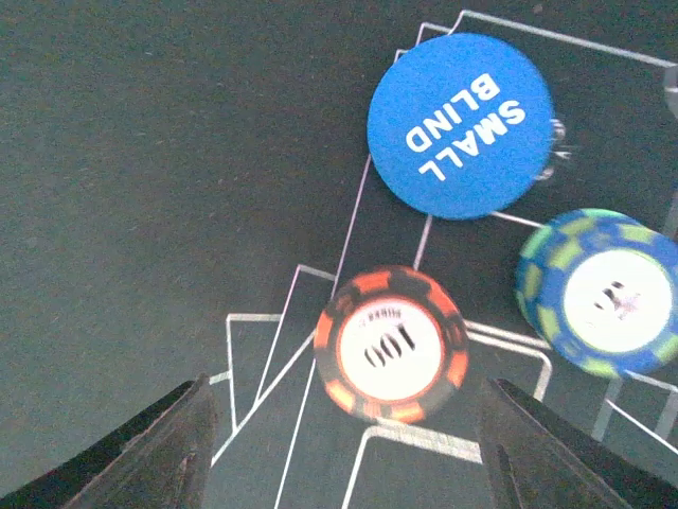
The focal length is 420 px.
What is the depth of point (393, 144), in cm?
11.2
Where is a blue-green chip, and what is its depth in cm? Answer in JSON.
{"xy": [599, 292], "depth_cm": 10.7}
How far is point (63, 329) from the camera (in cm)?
12.6
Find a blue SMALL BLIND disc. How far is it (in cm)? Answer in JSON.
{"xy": [461, 126], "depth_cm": 11.0}
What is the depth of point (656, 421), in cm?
12.1
